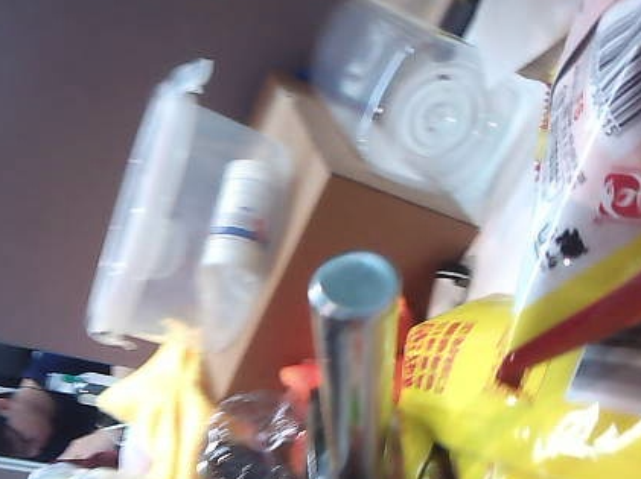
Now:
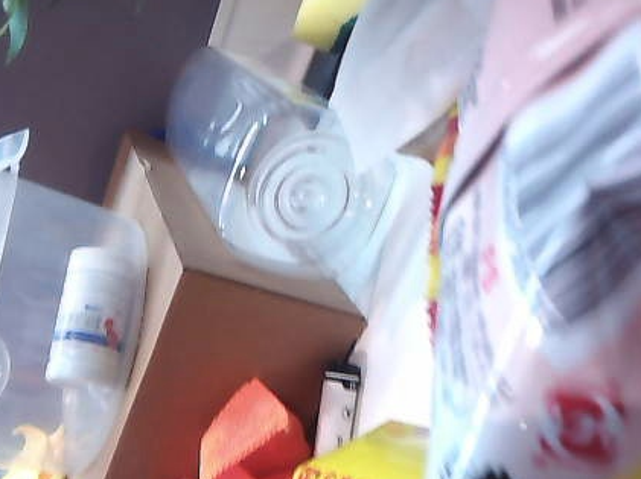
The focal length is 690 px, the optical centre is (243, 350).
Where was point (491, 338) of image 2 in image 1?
[575, 147]
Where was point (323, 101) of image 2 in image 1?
[458, 37]
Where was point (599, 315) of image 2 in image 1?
[640, 124]
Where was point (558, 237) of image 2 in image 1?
[620, 78]
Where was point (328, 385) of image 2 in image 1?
[439, 281]
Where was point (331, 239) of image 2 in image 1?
[456, 157]
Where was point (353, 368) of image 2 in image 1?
[464, 270]
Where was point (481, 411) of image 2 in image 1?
[565, 193]
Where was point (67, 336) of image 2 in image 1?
[223, 231]
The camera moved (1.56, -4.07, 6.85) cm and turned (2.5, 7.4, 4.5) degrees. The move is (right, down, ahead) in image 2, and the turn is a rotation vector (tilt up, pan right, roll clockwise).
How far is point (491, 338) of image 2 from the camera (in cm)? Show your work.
Same point in image 1: (575, 147)
Lens distortion: small
Without the rotation = (575, 147) rotated by (-2.5, -7.4, -4.5) degrees = (454, 168)
Parallax in y = 168 - 338 = -170 px
Pixels from centre = 168 - 350 = -182 px
Depth = (focal length × move down - pixels from centre × move ahead) / parallax = (690 × (-4.07) - (-182) × 6.85) / (-170) = (-2808.3 - (-1246.7)) / (-170) = -1561.6 / (-170) = 9.2 cm
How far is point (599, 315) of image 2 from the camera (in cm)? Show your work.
Same point in image 1: (640, 124)
Lens distortion: small
Without the rotation = (640, 124) rotated by (-2.5, -7.4, -4.5) degrees = (509, 145)
Parallax in y = 145 - 315 = -170 px
Pixels from centre = 145 - 350 = -205 px
Depth = (focal length × move down - pixels from centre × move ahead) / parallax = (690 × (-4.07) - (-205) × 6.85) / (-170) = (-2808.3 - (-1404.25)) / (-170) = -1404.05 / (-170) = 8.3 cm
